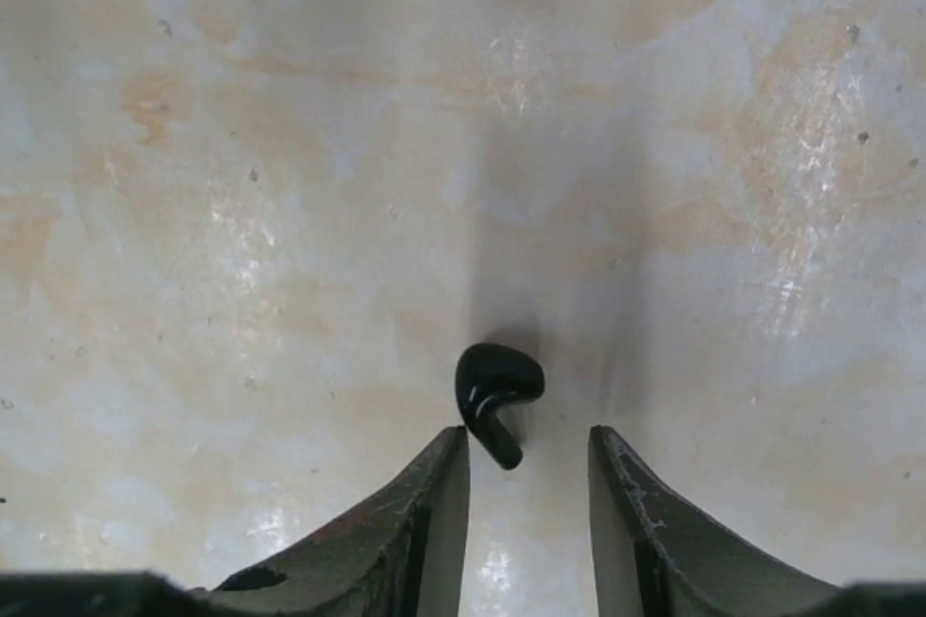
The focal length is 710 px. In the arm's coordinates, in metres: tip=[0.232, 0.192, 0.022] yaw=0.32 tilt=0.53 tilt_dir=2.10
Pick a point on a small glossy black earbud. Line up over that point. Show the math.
Small glossy black earbud: pixel (502, 378)
Going straight down, the gripper lands at: (534, 418)
Offset right in the picture ≈ -0.006 m
Offset up in the picture ≈ 0.011 m
Picture right, in the arm's axes = (cos(yaw), sin(yaw)) = (cos(0.32), sin(0.32)) = (0.949, 0.315)
Picture up, in the arm's axes = (-sin(yaw), cos(yaw)) = (-0.315, 0.949)
Move = offset right · picture right + offset up · picture up = -0.006 · (0.949, 0.315) + 0.011 · (-0.315, 0.949) = (-0.009, 0.009) m
Target = tip + move = (0.232, 0.192) + (-0.009, 0.009) = (0.223, 0.201) m
Distance to move = √((-0.009)² + 0.009²) = 0.013 m
Lined up to begin with (within 0.02 m)? 0.013 < 0.02, so yes
